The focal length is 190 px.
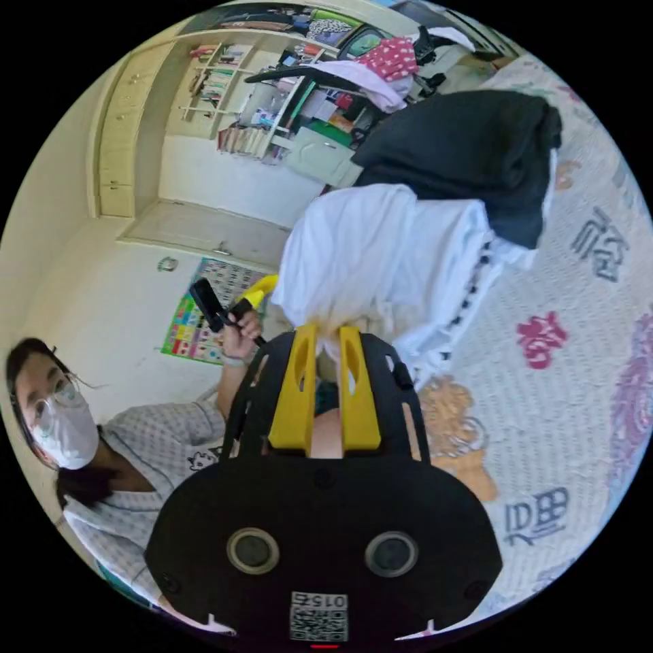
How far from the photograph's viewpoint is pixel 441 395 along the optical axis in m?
0.196

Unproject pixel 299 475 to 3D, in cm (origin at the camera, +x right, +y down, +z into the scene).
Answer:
(-0.7, 4.0, 4.4)

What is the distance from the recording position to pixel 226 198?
5.887 feet

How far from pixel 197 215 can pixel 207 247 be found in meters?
0.629

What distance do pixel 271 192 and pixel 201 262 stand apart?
1.182 metres

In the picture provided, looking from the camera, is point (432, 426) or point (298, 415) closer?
point (298, 415)

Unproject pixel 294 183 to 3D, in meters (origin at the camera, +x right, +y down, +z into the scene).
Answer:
(-0.343, -1.678, 1.802)

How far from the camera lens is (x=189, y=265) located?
140.0cm

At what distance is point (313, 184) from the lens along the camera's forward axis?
184.2 cm

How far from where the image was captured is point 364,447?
2.27 inches

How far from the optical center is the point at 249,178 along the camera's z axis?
1.640 meters

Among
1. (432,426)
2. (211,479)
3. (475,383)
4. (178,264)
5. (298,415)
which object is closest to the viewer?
(211,479)

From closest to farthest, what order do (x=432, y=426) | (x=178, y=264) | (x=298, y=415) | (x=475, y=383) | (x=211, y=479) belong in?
(x=211, y=479)
(x=298, y=415)
(x=475, y=383)
(x=432, y=426)
(x=178, y=264)

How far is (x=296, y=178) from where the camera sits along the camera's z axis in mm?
1741

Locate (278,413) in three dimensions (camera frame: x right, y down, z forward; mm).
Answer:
(-18, 31, 68)

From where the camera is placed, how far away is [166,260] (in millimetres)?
1288

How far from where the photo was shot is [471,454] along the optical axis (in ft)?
0.474

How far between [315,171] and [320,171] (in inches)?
1.96

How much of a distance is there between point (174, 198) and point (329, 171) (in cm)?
193.8

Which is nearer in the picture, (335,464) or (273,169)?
(335,464)

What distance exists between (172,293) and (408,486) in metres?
1.771

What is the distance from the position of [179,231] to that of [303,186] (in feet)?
4.766
